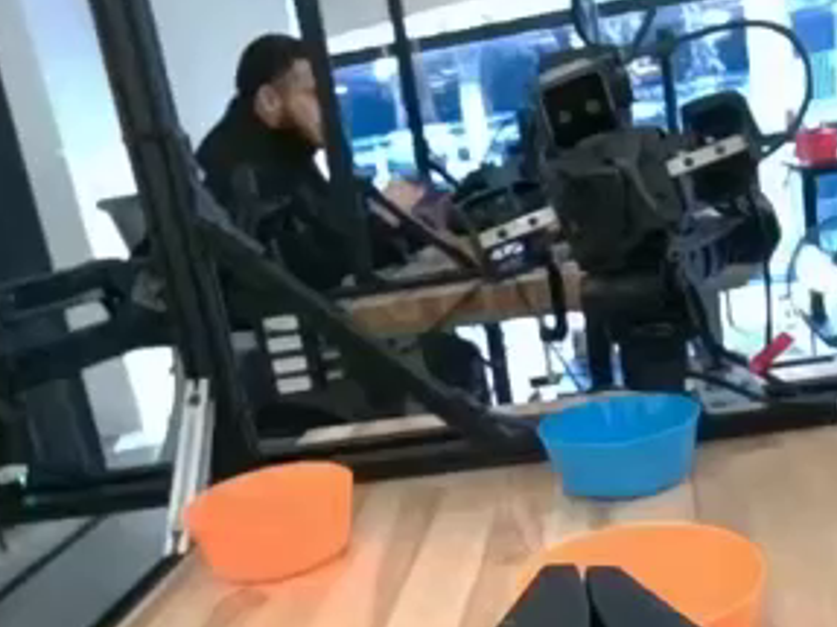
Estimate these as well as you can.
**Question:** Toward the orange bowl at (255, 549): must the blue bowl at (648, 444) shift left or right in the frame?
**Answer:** left

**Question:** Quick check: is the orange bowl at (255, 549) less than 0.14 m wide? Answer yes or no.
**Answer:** Yes

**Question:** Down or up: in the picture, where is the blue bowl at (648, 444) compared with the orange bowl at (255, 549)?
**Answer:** up

